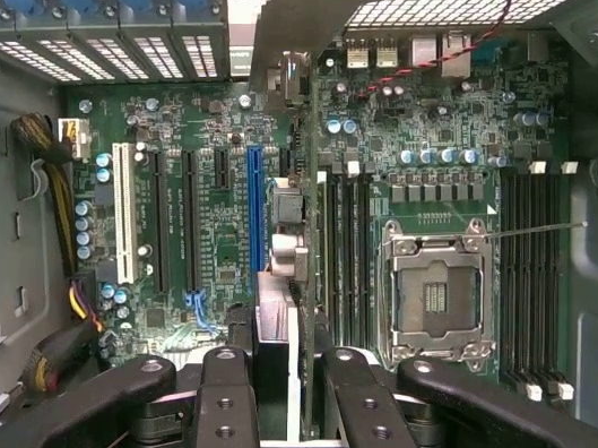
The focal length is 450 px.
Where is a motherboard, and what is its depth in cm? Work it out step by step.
Pixel: (184, 166)
Endpoints: (76, 209), (502, 209)
Size in the image = 502 - 76 = 426 px
True size ~ 27.3 cm
Depth = focal length * true size / size in the image = 450 * 27.3 / 426 = 28.8 cm
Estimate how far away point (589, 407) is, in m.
0.282
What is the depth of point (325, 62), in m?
0.276
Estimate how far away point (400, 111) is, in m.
0.271
